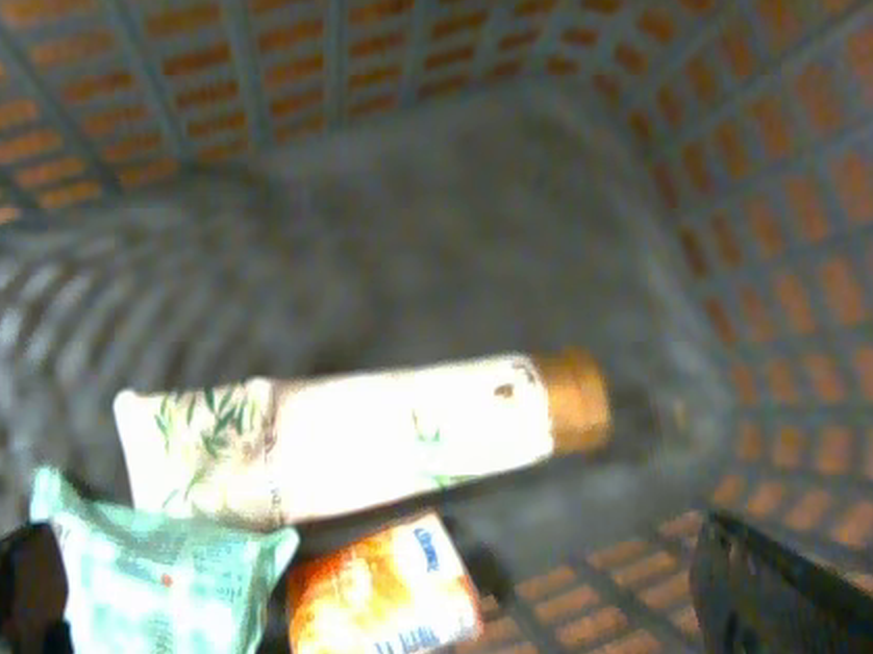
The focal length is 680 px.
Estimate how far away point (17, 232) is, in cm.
31.5
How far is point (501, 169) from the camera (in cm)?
35.0
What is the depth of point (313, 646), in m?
0.27
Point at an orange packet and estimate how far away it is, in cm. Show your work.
Pixel: (384, 596)
Endpoints: (290, 637), (465, 569)
Size in the image = √((465 − 290)² + (637 − 569)²) = 188 px
Real size ≈ 7.6 cm
Distance from the camera = focal length × real size / size in the image = 680 × 7.6 / 188 = 27.5 cm
